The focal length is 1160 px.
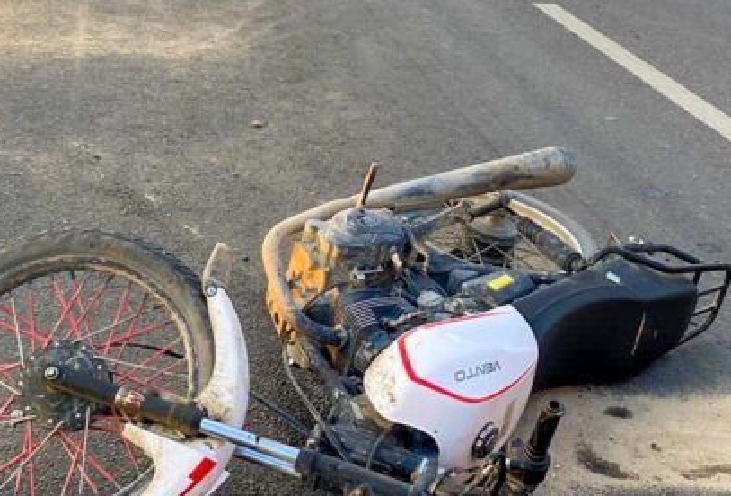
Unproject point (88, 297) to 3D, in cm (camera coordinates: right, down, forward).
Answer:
(-72, 13, 306)

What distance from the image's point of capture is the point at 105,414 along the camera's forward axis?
276cm

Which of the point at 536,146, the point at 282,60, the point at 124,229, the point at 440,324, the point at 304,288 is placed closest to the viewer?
the point at 440,324

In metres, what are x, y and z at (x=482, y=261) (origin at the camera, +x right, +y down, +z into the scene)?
(0.38, 0.04, 3.76)

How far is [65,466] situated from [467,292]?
113 cm

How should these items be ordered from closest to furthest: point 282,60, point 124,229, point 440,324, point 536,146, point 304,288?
point 440,324 < point 304,288 < point 124,229 < point 536,146 < point 282,60

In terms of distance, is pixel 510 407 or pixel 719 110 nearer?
pixel 510 407

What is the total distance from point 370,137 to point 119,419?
304cm

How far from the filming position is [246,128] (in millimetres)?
5673

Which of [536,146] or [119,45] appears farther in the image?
[119,45]

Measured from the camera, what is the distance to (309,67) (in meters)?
6.80

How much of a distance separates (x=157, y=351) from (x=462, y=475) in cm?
86

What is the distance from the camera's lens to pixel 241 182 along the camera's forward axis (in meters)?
4.97

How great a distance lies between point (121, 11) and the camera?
8029 millimetres

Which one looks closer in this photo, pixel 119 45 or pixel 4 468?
pixel 4 468

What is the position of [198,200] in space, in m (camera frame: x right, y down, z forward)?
(-0.68, -0.19, 4.76)

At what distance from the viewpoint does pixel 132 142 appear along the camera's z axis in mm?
5423

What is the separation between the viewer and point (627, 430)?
3319mm

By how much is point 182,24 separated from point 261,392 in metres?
4.83

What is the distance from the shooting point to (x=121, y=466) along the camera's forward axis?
3002 millimetres

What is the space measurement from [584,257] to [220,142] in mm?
2339

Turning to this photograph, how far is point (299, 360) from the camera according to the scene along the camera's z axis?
3214mm

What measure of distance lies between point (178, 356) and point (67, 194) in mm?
2032
